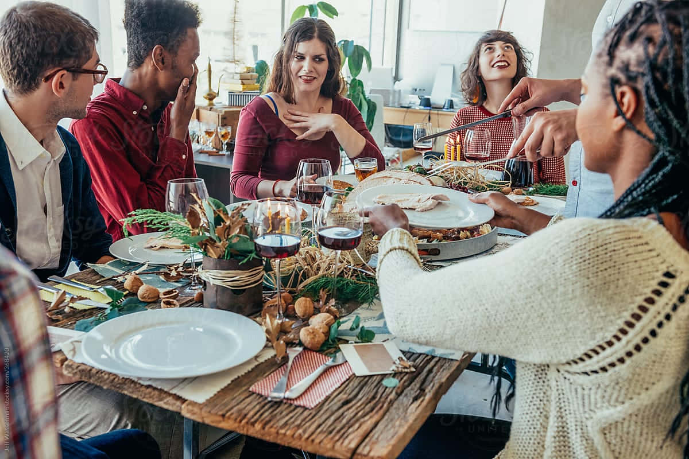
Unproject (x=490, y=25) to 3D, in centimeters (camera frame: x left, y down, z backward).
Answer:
(-159, -223, -648)

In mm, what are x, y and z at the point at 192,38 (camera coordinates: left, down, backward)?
(598, -754, -2340)

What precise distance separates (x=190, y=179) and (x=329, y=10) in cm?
349

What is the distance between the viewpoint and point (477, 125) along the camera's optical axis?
3230 millimetres

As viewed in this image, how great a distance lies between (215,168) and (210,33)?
1.42 metres

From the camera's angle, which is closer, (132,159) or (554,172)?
(132,159)

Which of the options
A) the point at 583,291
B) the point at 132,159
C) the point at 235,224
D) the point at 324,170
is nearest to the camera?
the point at 583,291

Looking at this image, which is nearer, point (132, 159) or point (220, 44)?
point (132, 159)

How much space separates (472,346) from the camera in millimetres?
869

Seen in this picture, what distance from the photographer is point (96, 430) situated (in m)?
1.40

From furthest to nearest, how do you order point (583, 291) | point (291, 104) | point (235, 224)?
point (291, 104) > point (235, 224) > point (583, 291)

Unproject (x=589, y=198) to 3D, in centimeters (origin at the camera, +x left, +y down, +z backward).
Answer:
(-66, -8, -160)

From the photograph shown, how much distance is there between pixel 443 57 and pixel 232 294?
5.33m

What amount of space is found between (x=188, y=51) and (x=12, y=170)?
0.96 meters

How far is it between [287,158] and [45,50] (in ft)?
3.94

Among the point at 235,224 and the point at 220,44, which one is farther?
the point at 220,44

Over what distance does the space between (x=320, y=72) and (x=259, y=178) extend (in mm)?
566

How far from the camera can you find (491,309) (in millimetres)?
830

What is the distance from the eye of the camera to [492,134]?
3.37m

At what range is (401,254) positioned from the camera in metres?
1.03

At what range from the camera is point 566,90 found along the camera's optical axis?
81.1 inches

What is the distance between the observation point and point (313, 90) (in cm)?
271

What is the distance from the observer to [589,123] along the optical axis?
885 mm
